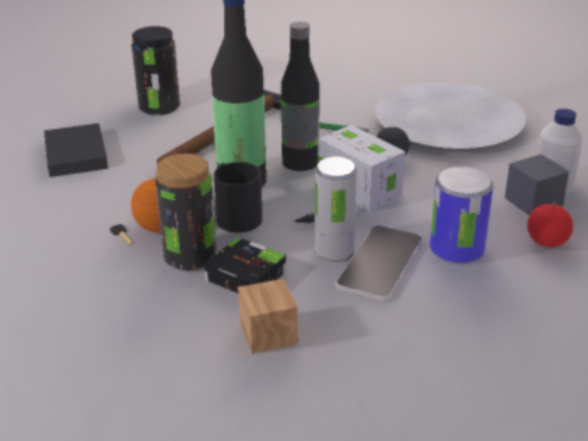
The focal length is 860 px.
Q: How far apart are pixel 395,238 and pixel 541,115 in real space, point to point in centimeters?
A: 48.8 centimetres
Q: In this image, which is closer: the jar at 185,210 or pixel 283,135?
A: the jar at 185,210
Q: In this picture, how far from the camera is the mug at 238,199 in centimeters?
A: 118.9 centimetres
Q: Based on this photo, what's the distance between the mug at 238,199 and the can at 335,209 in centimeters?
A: 15.2 centimetres
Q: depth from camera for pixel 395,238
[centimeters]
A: 119.0 centimetres
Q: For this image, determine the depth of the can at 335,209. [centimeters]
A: 111.1 centimetres
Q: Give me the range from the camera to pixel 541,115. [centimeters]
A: 151.9 centimetres
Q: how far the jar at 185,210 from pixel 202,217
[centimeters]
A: 2.7 centimetres
